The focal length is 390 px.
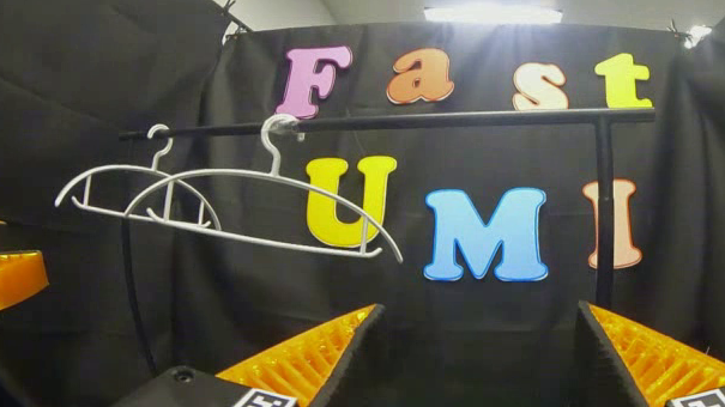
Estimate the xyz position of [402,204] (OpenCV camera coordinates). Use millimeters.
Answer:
(113, 2, 1100)

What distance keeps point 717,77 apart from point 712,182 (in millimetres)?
372

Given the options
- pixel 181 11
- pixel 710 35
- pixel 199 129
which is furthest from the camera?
pixel 181 11

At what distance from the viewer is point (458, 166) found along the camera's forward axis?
1075 mm

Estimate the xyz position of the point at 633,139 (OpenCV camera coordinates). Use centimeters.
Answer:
(79.9, -20.2, 92.1)

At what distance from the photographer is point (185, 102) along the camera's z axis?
4.313 feet

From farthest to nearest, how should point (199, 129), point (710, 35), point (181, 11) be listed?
1. point (181, 11)
2. point (710, 35)
3. point (199, 129)

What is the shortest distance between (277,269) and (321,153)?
1.405 feet

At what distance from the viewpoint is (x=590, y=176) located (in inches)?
37.20

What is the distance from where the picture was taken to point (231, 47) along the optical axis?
1450 millimetres

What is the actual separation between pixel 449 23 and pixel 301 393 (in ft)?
4.53

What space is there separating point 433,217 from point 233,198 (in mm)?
650

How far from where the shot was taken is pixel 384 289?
1.05 meters

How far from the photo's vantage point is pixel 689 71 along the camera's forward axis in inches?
33.27

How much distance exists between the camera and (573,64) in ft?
3.36

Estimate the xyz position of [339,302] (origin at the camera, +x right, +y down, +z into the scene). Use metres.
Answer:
(-0.078, 0.318, 1.075)

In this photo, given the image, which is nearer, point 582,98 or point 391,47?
point 582,98

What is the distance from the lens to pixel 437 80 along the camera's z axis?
3.771ft

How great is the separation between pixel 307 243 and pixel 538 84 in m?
0.90

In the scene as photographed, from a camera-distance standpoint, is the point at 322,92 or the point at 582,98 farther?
the point at 322,92

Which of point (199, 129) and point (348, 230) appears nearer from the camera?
point (199, 129)

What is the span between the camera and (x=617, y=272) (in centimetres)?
88.5

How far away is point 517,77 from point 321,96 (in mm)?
661
